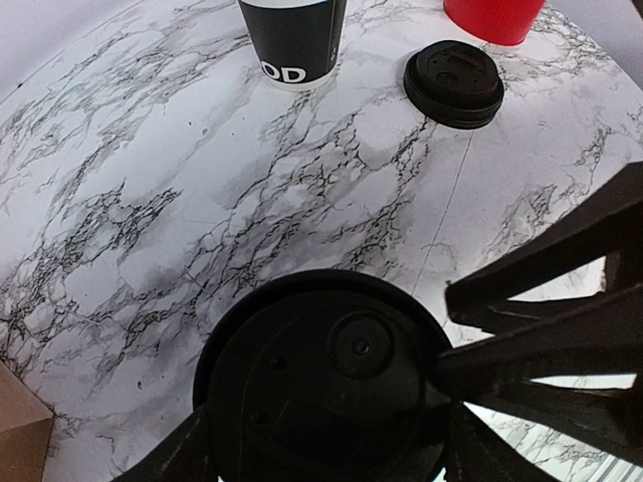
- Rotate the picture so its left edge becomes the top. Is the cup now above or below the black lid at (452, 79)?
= above
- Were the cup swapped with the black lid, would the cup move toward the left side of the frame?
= no
